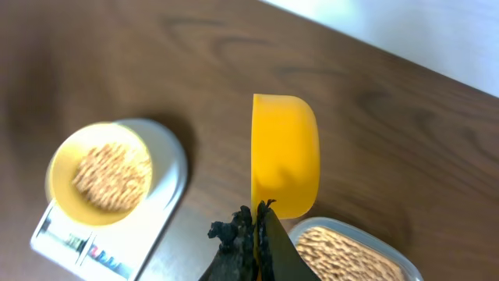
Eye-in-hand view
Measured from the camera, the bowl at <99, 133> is 31.1 centimetres away.
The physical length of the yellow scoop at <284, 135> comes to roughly 6.0 centimetres.
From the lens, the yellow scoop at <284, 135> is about 11.7 centimetres away.
